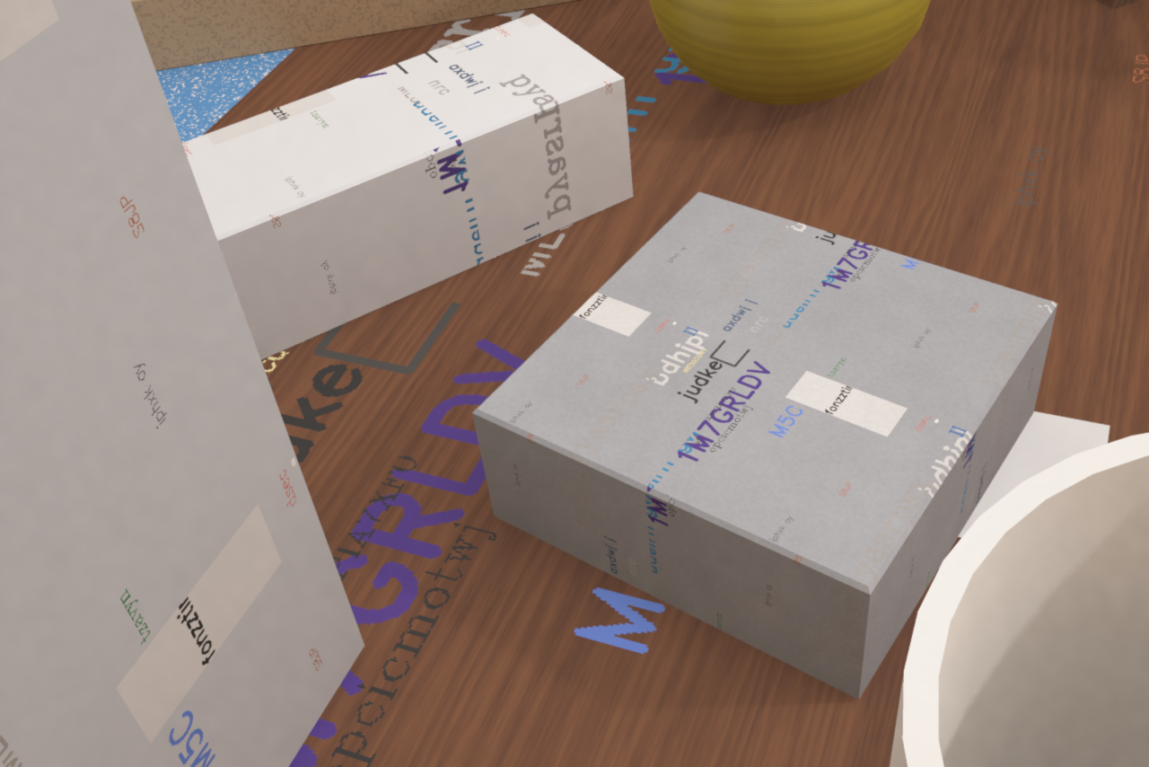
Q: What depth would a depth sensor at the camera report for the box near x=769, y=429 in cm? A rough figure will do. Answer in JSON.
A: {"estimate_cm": 22}
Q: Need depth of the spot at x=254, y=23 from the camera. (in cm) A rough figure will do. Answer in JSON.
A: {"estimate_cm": 41}
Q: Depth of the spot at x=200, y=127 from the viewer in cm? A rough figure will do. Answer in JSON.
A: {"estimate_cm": 38}
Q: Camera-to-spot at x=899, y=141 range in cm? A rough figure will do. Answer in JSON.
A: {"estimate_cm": 34}
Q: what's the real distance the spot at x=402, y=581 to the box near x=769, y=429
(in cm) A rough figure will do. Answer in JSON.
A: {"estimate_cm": 8}
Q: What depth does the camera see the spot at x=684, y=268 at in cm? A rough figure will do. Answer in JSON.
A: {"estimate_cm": 26}
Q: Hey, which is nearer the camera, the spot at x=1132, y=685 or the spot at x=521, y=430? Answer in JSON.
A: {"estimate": "spot at x=1132, y=685"}
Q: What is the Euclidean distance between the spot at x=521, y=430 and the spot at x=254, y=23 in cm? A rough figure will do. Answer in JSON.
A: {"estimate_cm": 24}
